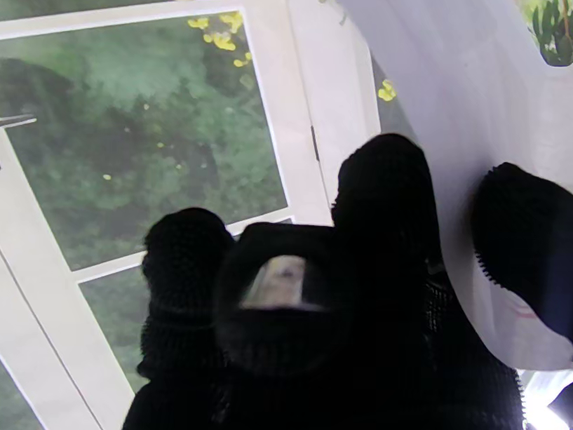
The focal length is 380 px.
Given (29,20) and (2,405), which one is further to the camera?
(2,405)

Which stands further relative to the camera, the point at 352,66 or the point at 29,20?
the point at 352,66

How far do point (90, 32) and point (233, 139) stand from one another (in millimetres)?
146

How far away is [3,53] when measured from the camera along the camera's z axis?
329mm

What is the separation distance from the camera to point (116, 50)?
0.349 metres

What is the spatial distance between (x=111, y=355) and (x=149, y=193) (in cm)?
17.8

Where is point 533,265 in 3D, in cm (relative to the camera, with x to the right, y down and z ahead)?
(4.8, 1.0, 6.9)

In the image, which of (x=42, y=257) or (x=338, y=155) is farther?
(x=338, y=155)

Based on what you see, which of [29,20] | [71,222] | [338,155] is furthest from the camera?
[338,155]

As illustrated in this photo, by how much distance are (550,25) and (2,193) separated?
0.701m

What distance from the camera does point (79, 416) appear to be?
444mm

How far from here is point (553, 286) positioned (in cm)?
6.5

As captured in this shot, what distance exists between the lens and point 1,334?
394mm

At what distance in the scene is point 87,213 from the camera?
378mm

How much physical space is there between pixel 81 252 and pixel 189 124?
6.19 inches

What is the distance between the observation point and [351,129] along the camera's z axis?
444 millimetres

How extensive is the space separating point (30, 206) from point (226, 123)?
18.6 centimetres

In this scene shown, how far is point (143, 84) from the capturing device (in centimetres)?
36.3

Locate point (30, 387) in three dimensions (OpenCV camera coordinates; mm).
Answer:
(-251, 171, 418)

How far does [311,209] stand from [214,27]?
21.3 cm

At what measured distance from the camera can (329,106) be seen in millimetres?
429

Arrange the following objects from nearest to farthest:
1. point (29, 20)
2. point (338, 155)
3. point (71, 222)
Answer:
point (29, 20)
point (71, 222)
point (338, 155)

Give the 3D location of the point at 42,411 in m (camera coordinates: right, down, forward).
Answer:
(-0.247, 0.201, 0.430)
